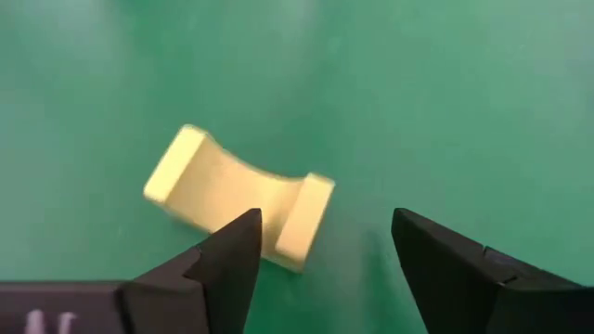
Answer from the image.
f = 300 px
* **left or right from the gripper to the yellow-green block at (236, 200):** left
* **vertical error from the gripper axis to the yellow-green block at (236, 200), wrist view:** up: 0.3 cm
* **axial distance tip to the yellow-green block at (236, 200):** 0.9 cm
